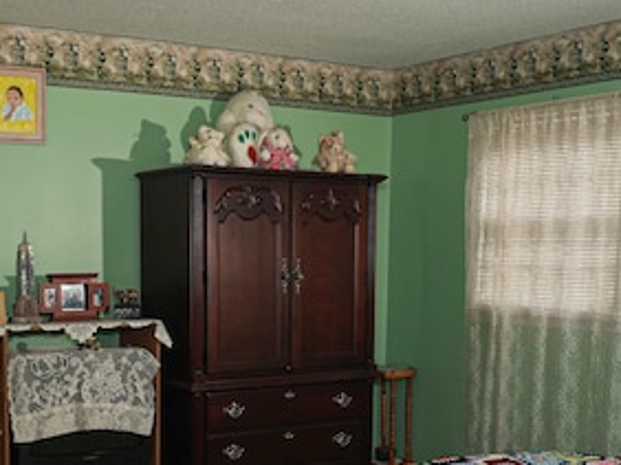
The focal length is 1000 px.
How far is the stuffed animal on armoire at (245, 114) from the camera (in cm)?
492.0
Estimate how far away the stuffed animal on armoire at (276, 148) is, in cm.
491.8
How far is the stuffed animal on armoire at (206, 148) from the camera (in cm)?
475.0
